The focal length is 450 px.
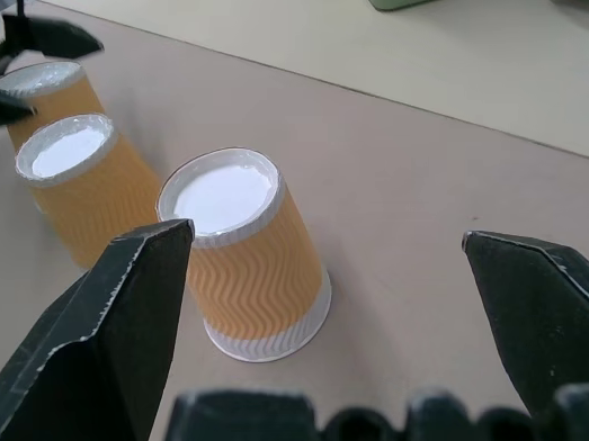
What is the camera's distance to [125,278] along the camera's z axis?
67 mm

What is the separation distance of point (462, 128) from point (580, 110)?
7.8cm

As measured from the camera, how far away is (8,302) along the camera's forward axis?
0.277m

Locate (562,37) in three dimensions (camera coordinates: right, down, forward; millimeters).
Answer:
(221, -151, 360)

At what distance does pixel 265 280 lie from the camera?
187mm

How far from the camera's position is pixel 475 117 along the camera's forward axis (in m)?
0.315

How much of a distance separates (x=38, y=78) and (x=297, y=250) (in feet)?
0.673

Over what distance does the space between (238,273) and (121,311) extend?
0.386 feet

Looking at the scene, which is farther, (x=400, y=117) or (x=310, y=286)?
(x=400, y=117)

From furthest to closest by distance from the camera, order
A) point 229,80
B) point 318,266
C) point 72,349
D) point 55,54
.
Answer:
point 229,80, point 55,54, point 318,266, point 72,349

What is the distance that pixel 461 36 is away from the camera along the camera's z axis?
0.392 metres

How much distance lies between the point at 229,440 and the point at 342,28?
1.504 feet

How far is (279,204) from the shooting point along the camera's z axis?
0.584ft

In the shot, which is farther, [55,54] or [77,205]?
[55,54]

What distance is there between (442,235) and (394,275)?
0.038 m

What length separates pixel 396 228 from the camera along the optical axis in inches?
10.28

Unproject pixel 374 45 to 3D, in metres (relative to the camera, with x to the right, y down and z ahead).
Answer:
(0.075, -0.163, 0.411)

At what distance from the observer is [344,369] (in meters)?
0.211

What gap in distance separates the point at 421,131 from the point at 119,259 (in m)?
0.281

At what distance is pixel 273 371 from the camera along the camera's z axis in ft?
0.709

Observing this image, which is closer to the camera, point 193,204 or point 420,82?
point 193,204

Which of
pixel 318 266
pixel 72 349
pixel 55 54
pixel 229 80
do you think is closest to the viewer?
pixel 72 349

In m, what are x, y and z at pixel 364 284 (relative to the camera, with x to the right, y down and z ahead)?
(0.037, 0.034, 0.240)
